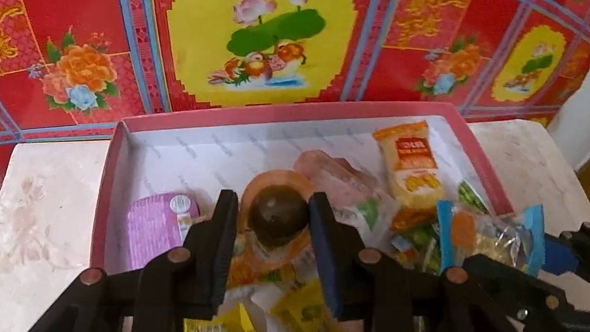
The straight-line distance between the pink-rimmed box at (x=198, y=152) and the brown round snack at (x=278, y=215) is 12 cm.
